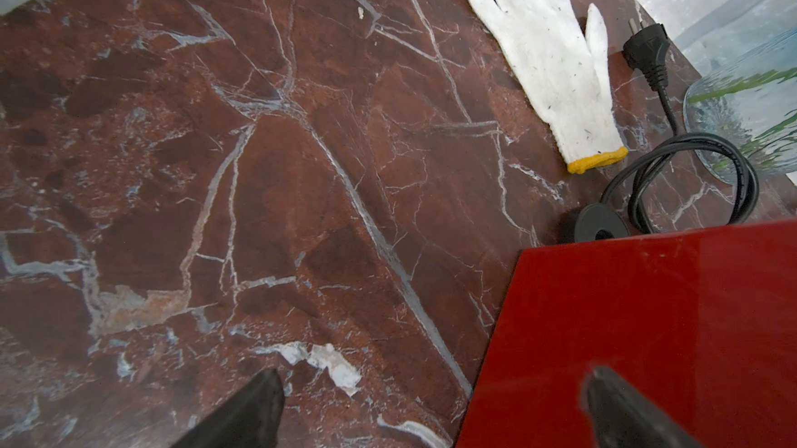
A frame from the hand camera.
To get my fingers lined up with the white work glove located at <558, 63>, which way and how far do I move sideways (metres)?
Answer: 0.110 right
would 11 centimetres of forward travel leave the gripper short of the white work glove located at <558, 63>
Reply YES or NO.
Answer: YES
